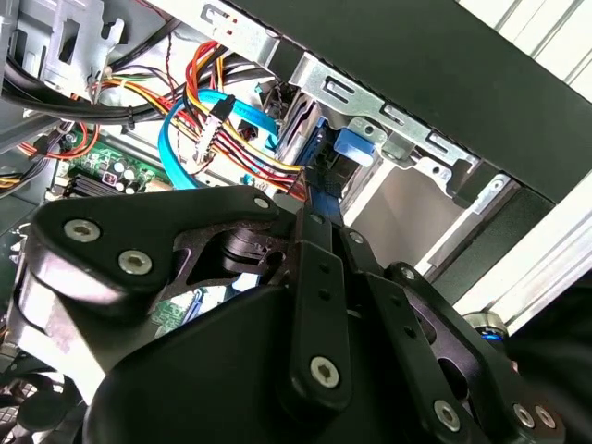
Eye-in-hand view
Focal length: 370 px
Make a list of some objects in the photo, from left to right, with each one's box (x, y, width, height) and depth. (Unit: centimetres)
- black computer fan: [0, 365, 83, 79]; 32.9 cm
- black cable: [3, 68, 267, 57]; 22.0 cm
- black cable: [3, 55, 246, 66]; 18.7 cm
- silver metal bracket: [41, 0, 83, 99]; 21.9 cm
- green circuit board: [67, 138, 103, 53]; 31.3 cm
- black cable: [110, 18, 71, 54]; 26.9 cm
- silver metal bracket: [150, 0, 129, 68]; 12.3 cm
- blue flat cable: [157, 101, 43, 89]; 13.8 cm
- blue flat cable: [198, 89, 80, 61]; 20.1 cm
- silver metal bracket: [290, 53, 189, 113]; 13.5 cm
- blue plastic latch: [334, 129, 41, 37]; 15.2 cm

